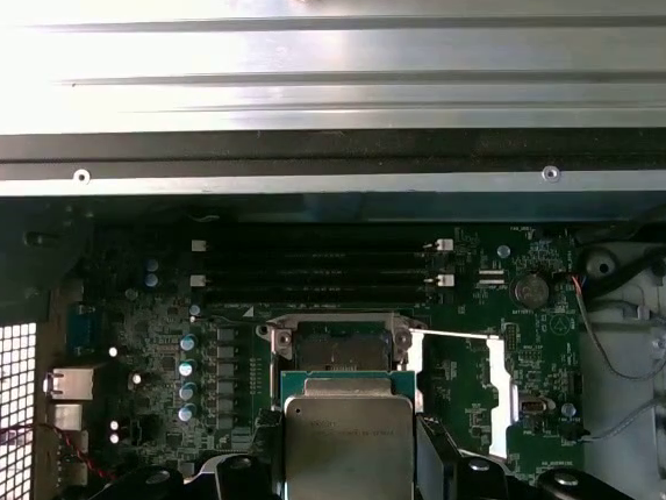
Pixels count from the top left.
The 3D distance between pixel (453, 348) and pixel (237, 376) comes to 13.1 cm.
In camera coordinates, pixel (453, 348) has a depth of 27.8 cm.
The camera sees pixel (660, 409) at a depth of 29.0 cm.
As for pixel (237, 376) and pixel (629, 147), the farther away is pixel (237, 376).
In camera coordinates, pixel (455, 301) has a depth of 28.0 cm.
The z-distance from the camera to pixel (243, 344) is 27.7 cm.
Along the camera's viewing axis, pixel (449, 269) is 27.7 cm out.
